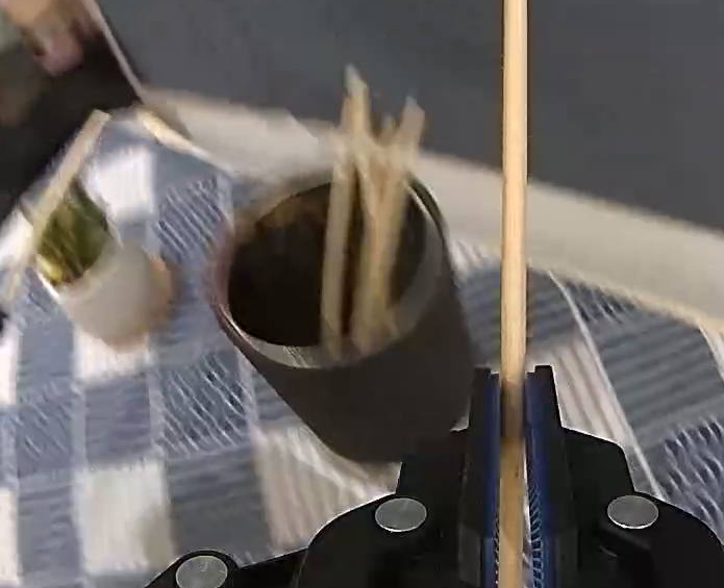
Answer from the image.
Ranking the surface at (144, 200) and the surface at (448, 551) by depth, the farther comes out as the surface at (144, 200).
From the lens, the surface at (442, 372) is about 31.5 centimetres away.
Between the surface at (520, 442) and the surface at (107, 159), the one that comes first in depth is the surface at (520, 442).
Of the surface at (702, 96) and the surface at (422, 156), the camera is closer to the surface at (702, 96).
Measured point to point, the surface at (520, 442) and the surface at (107, 159) are 57.4 centimetres apart.
